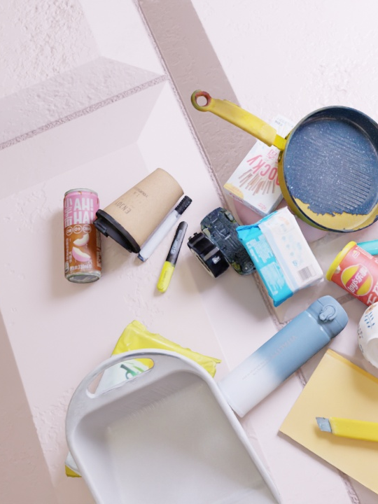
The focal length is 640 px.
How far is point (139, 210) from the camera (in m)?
0.99
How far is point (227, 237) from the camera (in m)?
1.02
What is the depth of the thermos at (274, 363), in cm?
95.9
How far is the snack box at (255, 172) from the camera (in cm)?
102.6
